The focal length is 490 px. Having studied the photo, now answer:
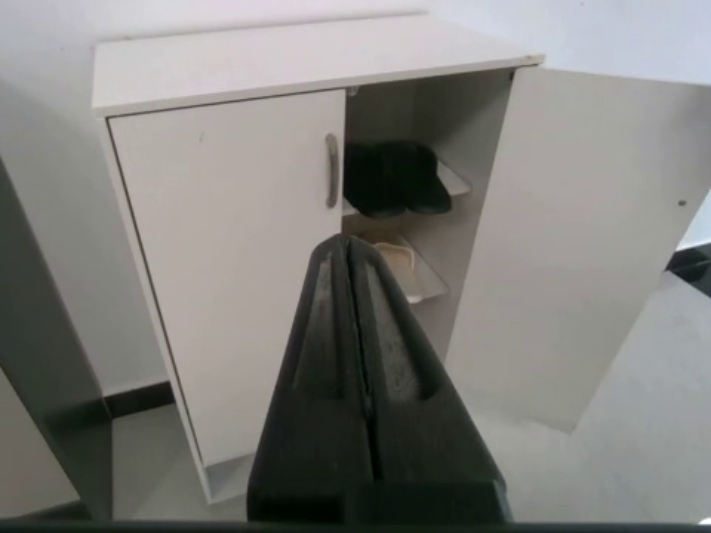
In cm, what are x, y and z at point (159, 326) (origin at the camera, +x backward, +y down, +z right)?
(-52.1, 6.7, -21.9)

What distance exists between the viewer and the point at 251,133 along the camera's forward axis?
1.424 ft

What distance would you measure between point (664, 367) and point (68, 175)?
3.949 ft

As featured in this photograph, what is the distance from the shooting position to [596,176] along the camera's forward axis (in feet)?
1.829

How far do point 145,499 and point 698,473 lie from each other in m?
0.992

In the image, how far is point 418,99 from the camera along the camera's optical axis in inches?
29.71

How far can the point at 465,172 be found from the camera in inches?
25.94

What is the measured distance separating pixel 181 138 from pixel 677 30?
930 mm

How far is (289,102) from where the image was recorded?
43.4 centimetres

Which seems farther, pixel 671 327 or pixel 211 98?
pixel 671 327

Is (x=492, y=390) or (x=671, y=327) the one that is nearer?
(x=492, y=390)

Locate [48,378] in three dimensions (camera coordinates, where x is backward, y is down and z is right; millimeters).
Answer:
(-581, 143, -392)

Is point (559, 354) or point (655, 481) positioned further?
point (655, 481)

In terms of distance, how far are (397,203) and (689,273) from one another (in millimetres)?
1211

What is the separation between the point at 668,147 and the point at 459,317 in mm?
329

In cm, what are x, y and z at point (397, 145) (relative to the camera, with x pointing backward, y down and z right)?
(-68.7, -16.7, 5.5)

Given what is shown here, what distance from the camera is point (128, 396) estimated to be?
2.856 feet

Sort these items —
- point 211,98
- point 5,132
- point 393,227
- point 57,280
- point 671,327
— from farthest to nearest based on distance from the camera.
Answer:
point 671,327, point 393,227, point 57,280, point 5,132, point 211,98

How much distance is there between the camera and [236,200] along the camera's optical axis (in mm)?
467

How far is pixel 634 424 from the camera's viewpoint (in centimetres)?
100.5

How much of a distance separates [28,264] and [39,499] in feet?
1.053

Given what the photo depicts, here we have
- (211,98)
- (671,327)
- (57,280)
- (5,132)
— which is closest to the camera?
(211,98)

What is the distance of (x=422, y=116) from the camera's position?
74.6cm
